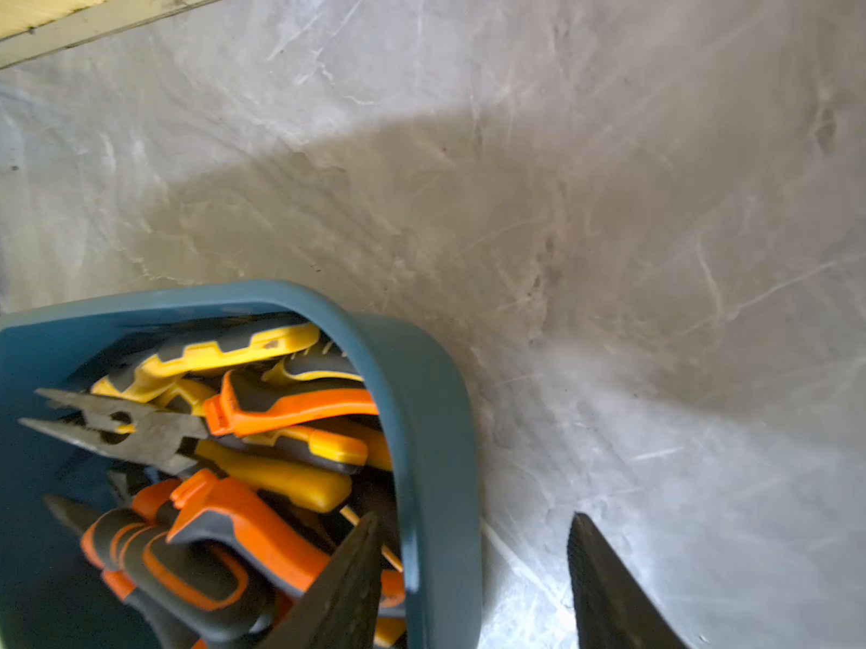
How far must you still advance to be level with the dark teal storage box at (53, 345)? 67 millimetres.
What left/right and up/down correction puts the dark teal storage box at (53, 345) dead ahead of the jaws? 171 millimetres left, 14 millimetres up.
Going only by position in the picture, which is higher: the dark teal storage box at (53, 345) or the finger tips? The dark teal storage box at (53, 345).
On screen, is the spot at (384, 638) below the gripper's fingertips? Yes.
